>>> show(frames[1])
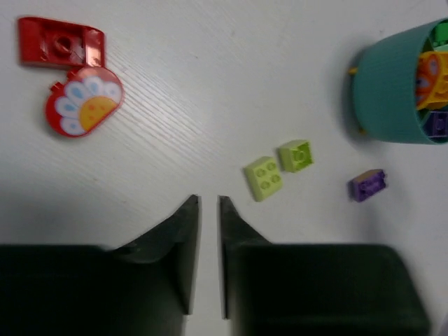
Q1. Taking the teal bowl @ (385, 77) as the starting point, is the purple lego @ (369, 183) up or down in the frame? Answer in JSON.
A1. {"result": "down"}

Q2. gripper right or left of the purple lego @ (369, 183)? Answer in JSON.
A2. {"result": "left"}

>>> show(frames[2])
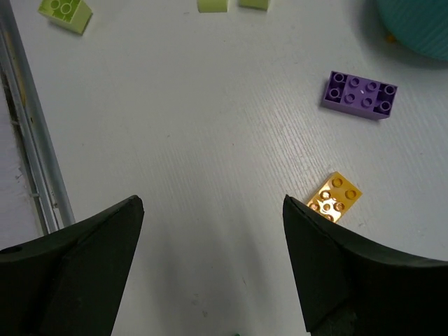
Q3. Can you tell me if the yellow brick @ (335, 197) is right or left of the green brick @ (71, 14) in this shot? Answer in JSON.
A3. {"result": "right"}

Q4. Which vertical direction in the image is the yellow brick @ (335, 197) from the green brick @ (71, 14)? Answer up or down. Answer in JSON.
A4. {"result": "down"}

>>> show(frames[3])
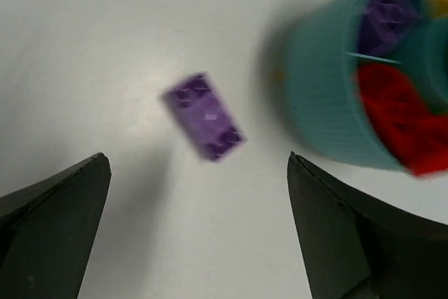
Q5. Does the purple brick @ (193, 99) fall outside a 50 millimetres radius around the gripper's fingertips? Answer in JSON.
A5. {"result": true}

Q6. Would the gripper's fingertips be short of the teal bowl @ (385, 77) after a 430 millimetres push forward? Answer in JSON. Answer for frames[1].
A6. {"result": false}

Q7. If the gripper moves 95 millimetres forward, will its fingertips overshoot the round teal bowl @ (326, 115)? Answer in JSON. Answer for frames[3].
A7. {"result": true}

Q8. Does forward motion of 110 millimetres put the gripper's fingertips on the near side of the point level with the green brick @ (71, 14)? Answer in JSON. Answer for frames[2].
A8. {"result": true}

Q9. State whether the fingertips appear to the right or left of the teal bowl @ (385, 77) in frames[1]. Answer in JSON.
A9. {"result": "left"}

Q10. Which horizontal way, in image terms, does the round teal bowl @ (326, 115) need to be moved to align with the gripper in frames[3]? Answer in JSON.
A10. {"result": "left"}

